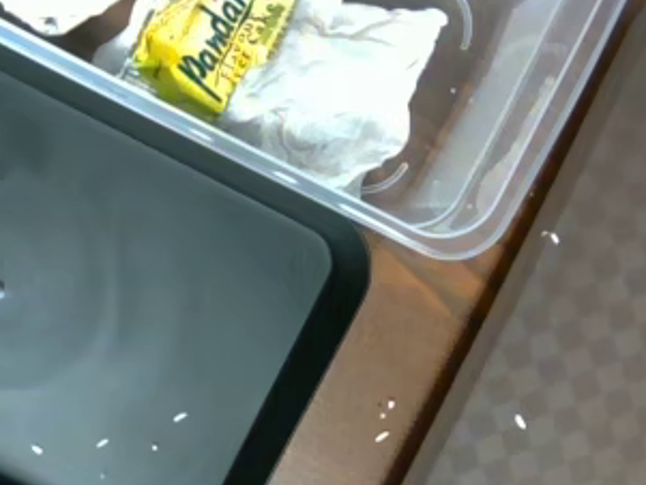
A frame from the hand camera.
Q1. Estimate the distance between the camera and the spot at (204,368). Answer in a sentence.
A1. The estimated depth of the spot at (204,368) from the camera is 30.1 centimetres.

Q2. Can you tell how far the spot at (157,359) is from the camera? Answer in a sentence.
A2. The spot at (157,359) has a depth from the camera of 29.8 centimetres.

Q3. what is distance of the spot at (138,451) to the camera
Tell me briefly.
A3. The spot at (138,451) is at a depth of 29.8 centimetres.

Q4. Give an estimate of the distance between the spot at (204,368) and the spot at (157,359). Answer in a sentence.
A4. The spot at (204,368) and the spot at (157,359) sit about 2.1 centimetres from each other.

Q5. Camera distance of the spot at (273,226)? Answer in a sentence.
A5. The image puts the spot at (273,226) at a depth of 30.2 centimetres.

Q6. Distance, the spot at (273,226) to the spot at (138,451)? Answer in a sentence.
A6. The segment joining the spot at (273,226) and the spot at (138,451) has a length of 11.6 centimetres.

